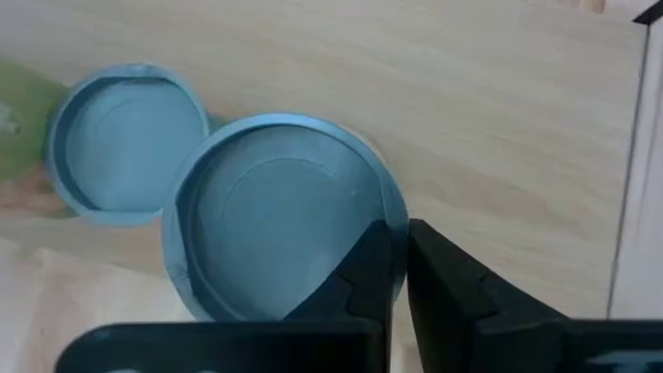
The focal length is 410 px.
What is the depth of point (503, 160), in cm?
21.5
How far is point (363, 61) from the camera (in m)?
0.222
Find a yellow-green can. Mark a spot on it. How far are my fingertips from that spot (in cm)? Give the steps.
Where the fingertips would meet: at (398, 239), depth ≈ 11.0 cm
Yellow-green can: at (5, 99), depth ≈ 14.1 cm
Ahead = object depth - fingertip depth = 14.1 - 11.0 = 3.1 cm
Right of the fingertips ≈ -13.3 cm
Down from the fingertips ≈ -4.3 cm
Distance = √(ahead² + right² + down²) = √(3.1² + (-13.3)² + (-4.3)²) = 14.3 cm
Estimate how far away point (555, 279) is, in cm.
20.6
